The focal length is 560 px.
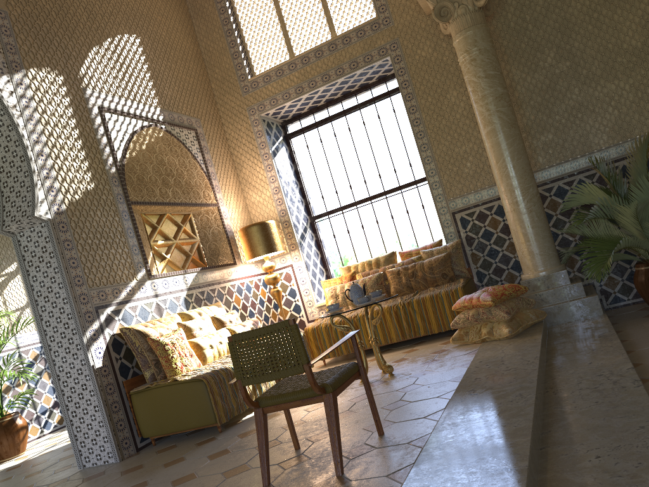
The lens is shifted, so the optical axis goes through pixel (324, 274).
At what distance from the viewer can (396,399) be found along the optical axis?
5904mm

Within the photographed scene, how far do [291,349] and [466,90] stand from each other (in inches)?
282

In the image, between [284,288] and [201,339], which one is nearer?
[201,339]

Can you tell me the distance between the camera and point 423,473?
3.70 m

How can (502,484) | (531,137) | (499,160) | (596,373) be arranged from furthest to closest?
(531,137) → (499,160) → (596,373) → (502,484)

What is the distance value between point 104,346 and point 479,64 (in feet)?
22.5

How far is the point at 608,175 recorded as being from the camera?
8068 millimetres

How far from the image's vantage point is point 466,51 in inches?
345

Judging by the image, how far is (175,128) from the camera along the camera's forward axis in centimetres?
998

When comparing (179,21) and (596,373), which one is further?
(179,21)

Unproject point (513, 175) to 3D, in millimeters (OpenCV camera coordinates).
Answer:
(2910, -1536, 8662)

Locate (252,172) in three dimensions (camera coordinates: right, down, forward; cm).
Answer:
(-146, -209, 1141)

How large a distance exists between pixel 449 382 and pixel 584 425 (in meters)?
1.85

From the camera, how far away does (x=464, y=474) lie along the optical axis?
11.5 feet

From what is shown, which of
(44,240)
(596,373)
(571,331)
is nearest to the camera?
(596,373)

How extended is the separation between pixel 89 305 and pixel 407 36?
702 centimetres

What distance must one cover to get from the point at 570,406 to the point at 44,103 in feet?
23.5

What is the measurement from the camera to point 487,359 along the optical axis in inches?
257

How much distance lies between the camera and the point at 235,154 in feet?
37.8

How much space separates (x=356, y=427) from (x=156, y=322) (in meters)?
3.74

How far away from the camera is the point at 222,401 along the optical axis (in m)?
6.85

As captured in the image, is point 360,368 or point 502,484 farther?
point 360,368

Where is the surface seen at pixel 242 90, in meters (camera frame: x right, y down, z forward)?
(-1.65, -3.71, 11.30)
